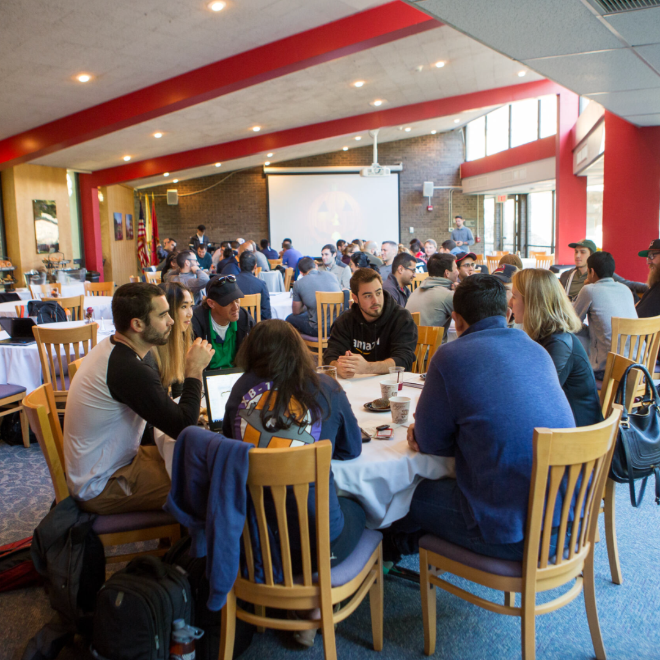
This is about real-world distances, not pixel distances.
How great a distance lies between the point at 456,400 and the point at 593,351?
2736mm

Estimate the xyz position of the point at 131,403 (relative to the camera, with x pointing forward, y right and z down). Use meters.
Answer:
(2.02, -0.72, 0.27)

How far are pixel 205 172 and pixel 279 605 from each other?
15.7 m

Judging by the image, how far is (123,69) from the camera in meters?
6.53

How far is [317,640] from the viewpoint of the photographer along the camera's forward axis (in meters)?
2.02

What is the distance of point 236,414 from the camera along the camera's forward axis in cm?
171

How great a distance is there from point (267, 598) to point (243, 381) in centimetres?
63

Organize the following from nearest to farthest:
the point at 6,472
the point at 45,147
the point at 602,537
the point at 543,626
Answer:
the point at 543,626 < the point at 602,537 < the point at 6,472 < the point at 45,147

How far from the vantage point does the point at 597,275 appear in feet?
13.3

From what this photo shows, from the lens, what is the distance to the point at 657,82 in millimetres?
4527

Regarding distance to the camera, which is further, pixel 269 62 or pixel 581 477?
pixel 269 62

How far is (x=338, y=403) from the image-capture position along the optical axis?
1721 millimetres

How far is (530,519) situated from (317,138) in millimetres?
10993

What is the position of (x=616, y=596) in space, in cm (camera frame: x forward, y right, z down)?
(222, 114, 106)

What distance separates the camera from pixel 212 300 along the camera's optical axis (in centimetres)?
325

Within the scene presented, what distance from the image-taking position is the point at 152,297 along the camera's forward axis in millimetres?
2164

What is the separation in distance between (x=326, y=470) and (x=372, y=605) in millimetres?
759

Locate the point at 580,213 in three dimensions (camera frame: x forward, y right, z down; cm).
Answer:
(1041, 466, -217)

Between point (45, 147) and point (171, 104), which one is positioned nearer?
point (171, 104)

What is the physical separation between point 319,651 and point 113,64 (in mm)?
6476

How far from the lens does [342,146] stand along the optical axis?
15883 millimetres

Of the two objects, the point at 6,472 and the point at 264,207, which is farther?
the point at 264,207

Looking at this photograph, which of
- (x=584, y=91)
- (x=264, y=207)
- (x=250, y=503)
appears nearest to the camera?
(x=250, y=503)
